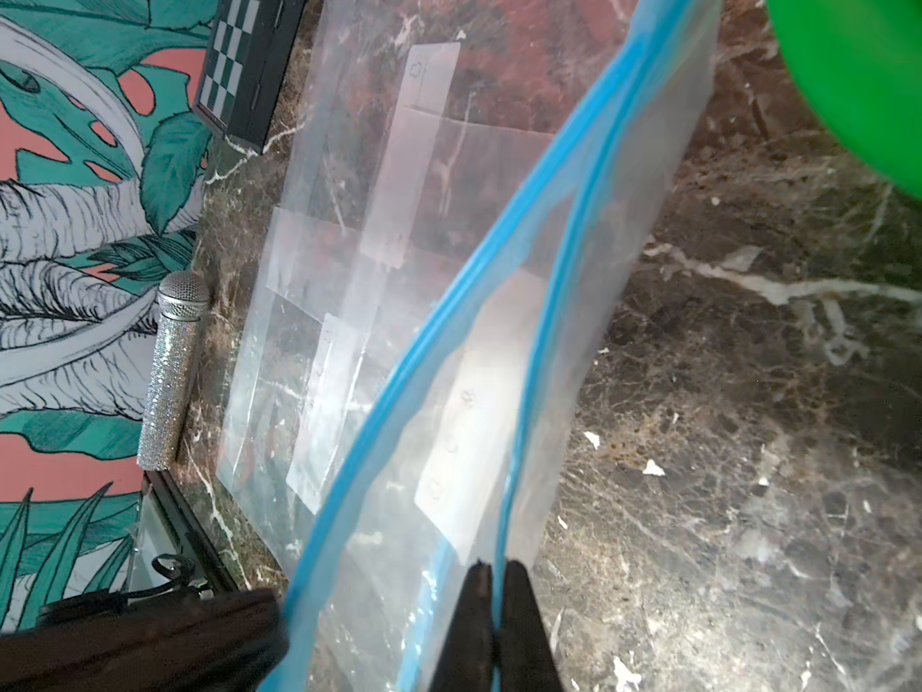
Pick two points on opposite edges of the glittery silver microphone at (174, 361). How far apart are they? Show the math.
Actual size ≈ 23.5 cm
Edges: (161, 469), (186, 271)
Apparent size = √((186 - 161)² + (469 - 271)²) = 200 px
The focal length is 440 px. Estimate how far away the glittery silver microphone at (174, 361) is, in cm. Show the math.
Distance from the camera = focal length × actual size / apparent size = 440 × 23.5 / 200 = 51.7 cm
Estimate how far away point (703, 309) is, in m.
0.172
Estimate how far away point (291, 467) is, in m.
0.367
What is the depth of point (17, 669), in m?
0.081
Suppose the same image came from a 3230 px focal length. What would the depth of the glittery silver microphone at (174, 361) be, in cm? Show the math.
Distance from the camera = focal length × actual size / apparent size = 3230 × 23.5 / 200 = 379.5 cm
